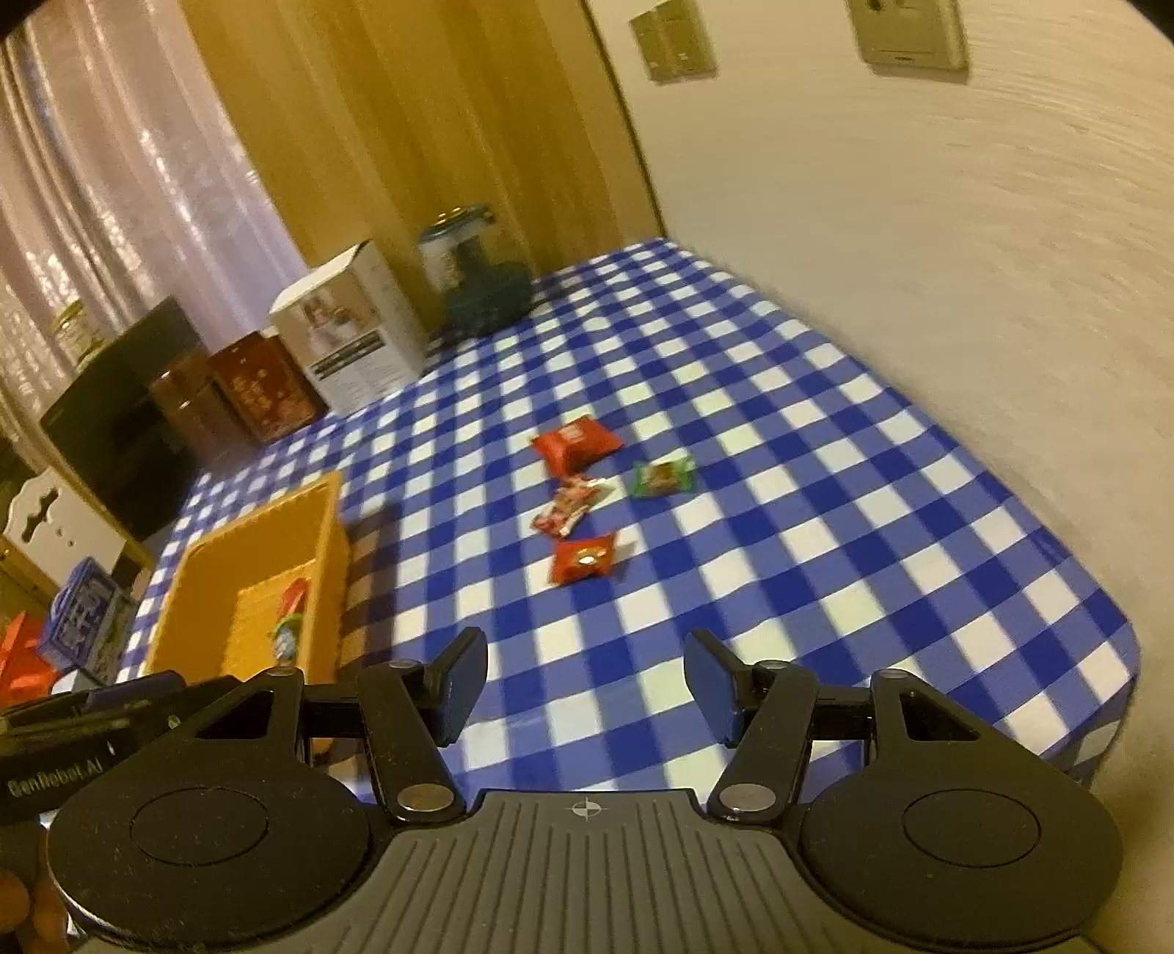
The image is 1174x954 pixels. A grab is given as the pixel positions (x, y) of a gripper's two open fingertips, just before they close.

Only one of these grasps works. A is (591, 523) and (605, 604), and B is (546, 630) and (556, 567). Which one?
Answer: A

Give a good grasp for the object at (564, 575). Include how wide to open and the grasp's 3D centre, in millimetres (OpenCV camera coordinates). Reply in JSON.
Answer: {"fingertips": [[575, 595], [586, 536]], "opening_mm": 49, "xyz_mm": [-4, 35, 358]}

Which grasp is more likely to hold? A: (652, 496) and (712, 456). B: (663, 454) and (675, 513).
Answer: B

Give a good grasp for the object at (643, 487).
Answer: [[627, 489], [702, 476]]

